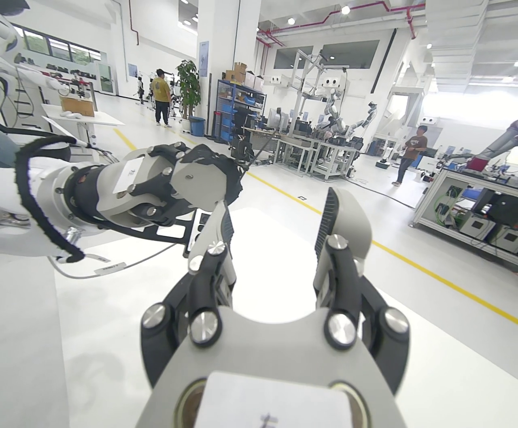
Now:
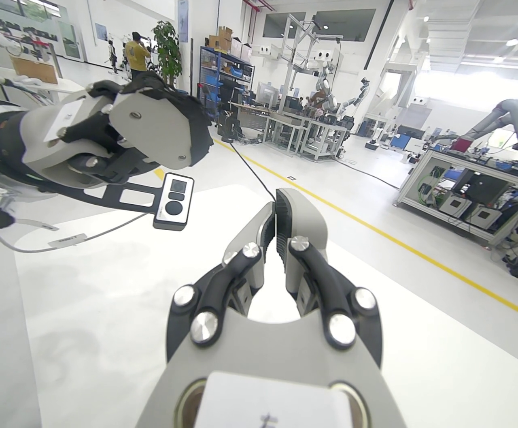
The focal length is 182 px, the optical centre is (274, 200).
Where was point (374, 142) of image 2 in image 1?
[385, 161]
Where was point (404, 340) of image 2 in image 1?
[427, 379]
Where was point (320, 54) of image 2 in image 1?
[328, 81]
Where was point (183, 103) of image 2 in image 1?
[224, 164]
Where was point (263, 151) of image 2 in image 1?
[274, 171]
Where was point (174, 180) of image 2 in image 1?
[202, 214]
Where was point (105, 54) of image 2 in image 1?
[134, 88]
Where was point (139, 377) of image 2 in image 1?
hidden
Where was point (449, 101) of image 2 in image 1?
[460, 120]
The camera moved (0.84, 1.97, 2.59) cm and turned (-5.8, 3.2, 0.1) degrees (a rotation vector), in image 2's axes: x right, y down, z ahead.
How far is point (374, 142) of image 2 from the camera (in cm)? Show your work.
In image 1: (385, 161)
Lens distortion: small
With the camera's turn undone = (385, 161) rotated by (5.8, -3.2, -0.1) degrees = (374, 143)
Parallax in y = 143 - 142 = 1 px, too small to triangulate
Depth: about 631.1 cm
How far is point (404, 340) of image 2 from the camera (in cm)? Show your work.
In image 1: (427, 379)
Lens distortion: small
With the camera's turn undone = (427, 379) rotated by (5.8, -3.2, -0.1) degrees = (399, 340)
Parallax in x = 399 - 404 = -5 px, too small to triangulate
Depth: about 36.7 cm
